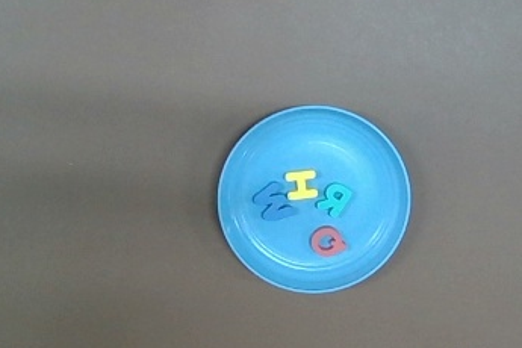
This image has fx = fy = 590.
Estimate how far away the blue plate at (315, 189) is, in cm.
60.5
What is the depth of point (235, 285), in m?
0.64
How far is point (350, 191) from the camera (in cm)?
61.2
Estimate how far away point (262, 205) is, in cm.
61.3
